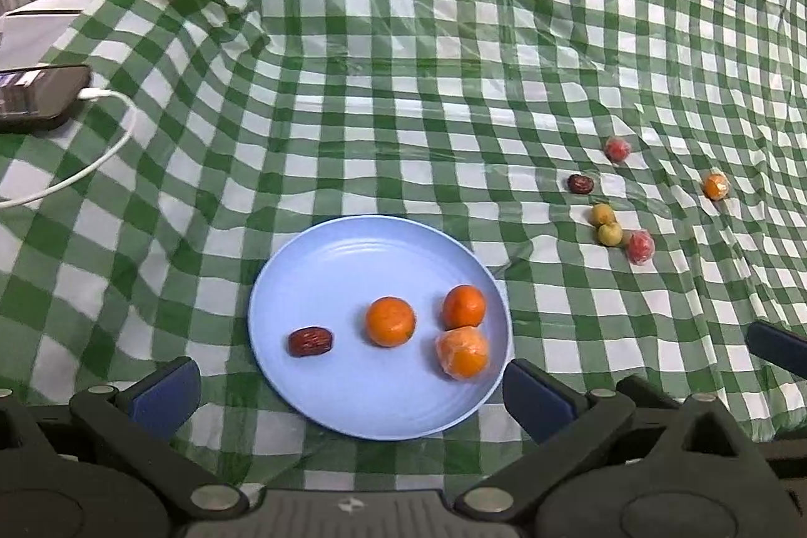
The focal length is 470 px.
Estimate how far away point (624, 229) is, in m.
0.46
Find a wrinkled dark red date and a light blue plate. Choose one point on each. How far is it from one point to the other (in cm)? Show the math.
Wrinkled dark red date: pixel (311, 341), depth ≈ 33.2 cm
Light blue plate: pixel (360, 389), depth ≈ 32.7 cm
Offset in the image plane ≈ 5.0 cm
Depth offset = 33.2 - 32.7 = 0.5 cm
Distance = √(offset in the image plane² + depth offset²) = √(5.0² + 0.5²) = 5.0 cm
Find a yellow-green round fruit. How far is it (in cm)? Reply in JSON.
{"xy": [610, 234], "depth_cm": 43.1}
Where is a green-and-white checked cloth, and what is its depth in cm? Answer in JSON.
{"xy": [422, 27], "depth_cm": 58.3}
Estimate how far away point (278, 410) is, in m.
0.30
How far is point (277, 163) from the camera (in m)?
0.48
